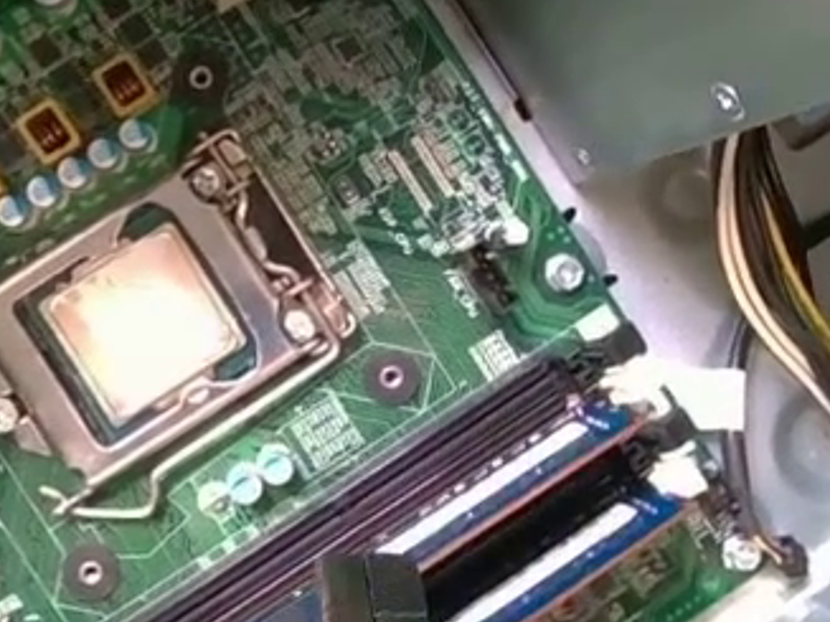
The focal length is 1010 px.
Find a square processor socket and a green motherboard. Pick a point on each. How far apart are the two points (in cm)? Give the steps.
Square processor socket: at (189, 311), depth ≈ 20.7 cm
Green motherboard: at (176, 222), depth ≈ 20.7 cm
Gap across the image ≈ 1.8 cm
Depth gap = 20.7 - 20.7 = 0.0 cm
Distance = √(gap across the image² + depth gap²) = √(1.8² + 0.0²) = 1.8 cm
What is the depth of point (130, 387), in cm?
20.6
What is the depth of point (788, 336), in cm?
22.1
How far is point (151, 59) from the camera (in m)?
0.212
